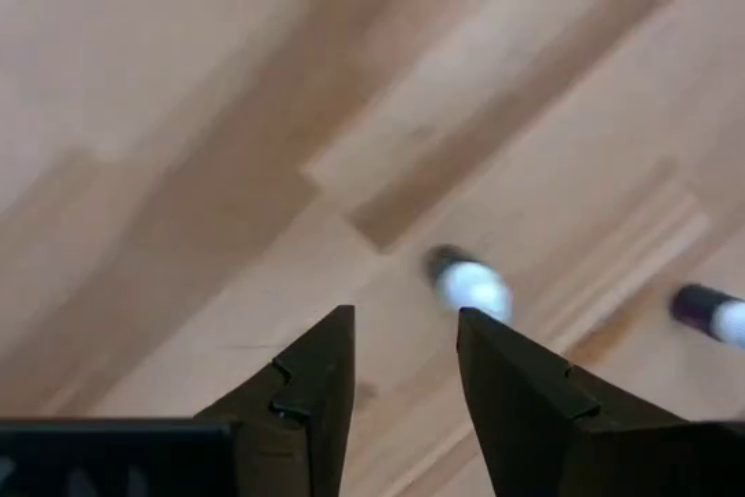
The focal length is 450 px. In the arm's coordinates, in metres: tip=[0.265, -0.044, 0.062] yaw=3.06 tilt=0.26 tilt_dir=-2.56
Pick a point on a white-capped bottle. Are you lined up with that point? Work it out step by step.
White-capped bottle: pixel (468, 285)
Where the gripper would land: (367, 273)
Gap right in the picture ≈ 0.026 m
Gap up in the picture ≈ 0.003 m
Picture right, in the arm's axes = (cos(yaw), sin(yaw)) = (cos(3.06), sin(3.06)) = (-0.997, 0.082)
Picture up, in the arm's axes = (-sin(yaw), cos(yaw)) = (-0.082, -0.997)
Move = gap right * picture right + gap up * picture up = 0.026 * (-0.997, 0.082) + 0.003 * (-0.082, -0.997) = (-0.026, -0.001) m
Goal = tip + move = (0.265, -0.044) + (-0.026, -0.001) = (0.239, -0.045) m
Distance to move = sqrt((-0.026)^2 + (-0.001)^2) = 0.026 m
Lined up (within 0.02 m)? 0.026 >= 0.02, so no
